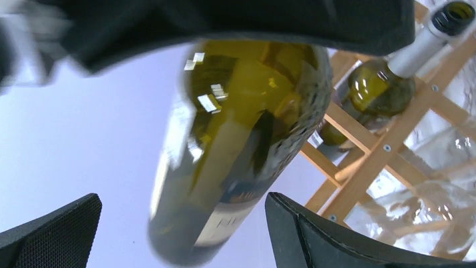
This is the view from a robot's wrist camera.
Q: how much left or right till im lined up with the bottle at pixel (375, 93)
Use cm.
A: Seen from the wrist camera, the bottle at pixel (375, 93) is offset from the fingertips by 20.9 cm right.
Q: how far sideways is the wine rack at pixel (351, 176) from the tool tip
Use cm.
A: The horizontal offset in the image from the tool tip to the wine rack at pixel (351, 176) is 17.2 cm right.
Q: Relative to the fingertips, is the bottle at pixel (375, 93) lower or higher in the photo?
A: The bottle at pixel (375, 93) is higher in the photo.
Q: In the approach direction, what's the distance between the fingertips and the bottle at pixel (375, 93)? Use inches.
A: Along where the gripper points, the separation between its tips and the bottle at pixel (375, 93) is 7.2 in.
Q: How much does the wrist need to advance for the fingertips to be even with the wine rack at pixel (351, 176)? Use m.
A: The gripper's remaining advance to be level with the wine rack at pixel (351, 176) is 0.101 m.
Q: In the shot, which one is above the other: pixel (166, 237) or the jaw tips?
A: In the shot, the jaw tips are above pixel (166, 237).
